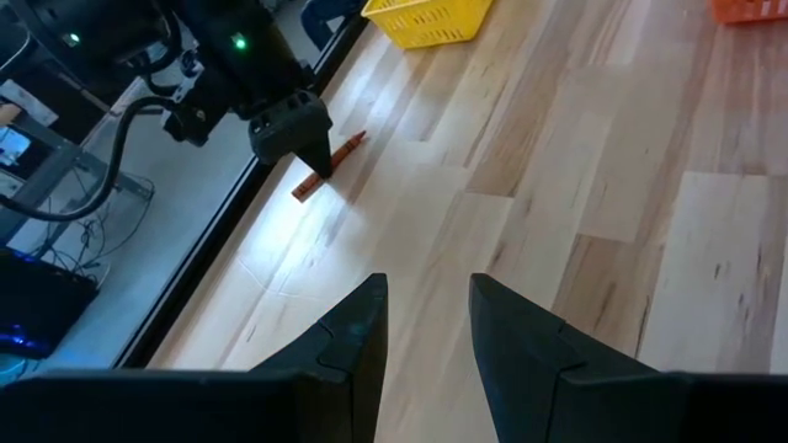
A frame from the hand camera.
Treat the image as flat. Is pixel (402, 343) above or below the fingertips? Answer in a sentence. Pixel (402, 343) appears below the fingertips in the image.
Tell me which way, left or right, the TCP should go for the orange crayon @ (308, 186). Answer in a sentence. The orange crayon @ (308, 186) lies to the gripper's left.
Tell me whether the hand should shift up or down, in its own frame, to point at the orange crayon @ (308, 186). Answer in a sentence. In the gripper's own frame, pointing straight at the orange crayon @ (308, 186) requires the gripper to move down.
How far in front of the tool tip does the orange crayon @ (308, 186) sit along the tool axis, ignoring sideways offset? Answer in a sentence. The orange crayon @ (308, 186) lies ahead of the gripper tips, along the gripper axis, by 0.273m.
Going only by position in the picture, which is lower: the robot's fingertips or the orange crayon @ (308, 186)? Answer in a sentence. In the picture, the robot's fingertips appear lower than the orange crayon @ (308, 186).
